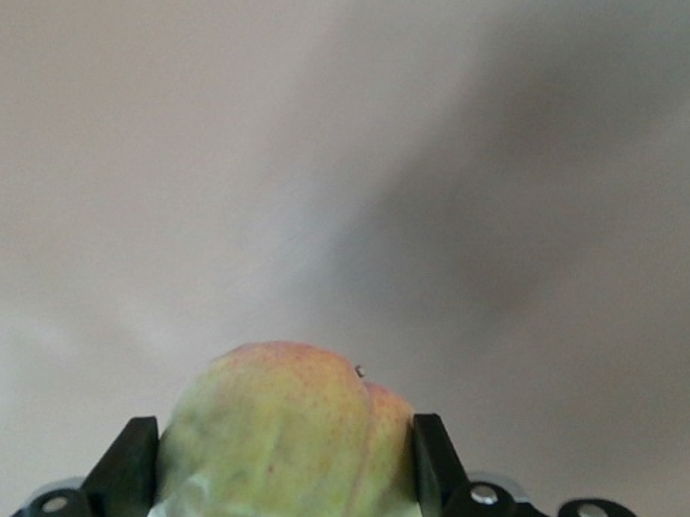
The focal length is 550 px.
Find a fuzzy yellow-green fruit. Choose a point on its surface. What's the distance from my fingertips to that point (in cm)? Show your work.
Where the fingertips would meet: at (285, 433), depth ≈ 16.4 cm
Fuzzy yellow-green fruit: at (285, 454), depth ≈ 12.2 cm
Forward = object depth - fingertip depth = 12.2 - 16.4 = -4.2 cm
Right of the fingertips ≈ 0.3 cm
Down from the fingertips ≈ -1.0 cm
Total distance = √(forward² + right² + down²) = √((-4.2)² + 0.3² + (-1.0)²) = 4.3 cm
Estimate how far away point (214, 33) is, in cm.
28.6
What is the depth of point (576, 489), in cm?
33.3
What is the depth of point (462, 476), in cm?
11.9
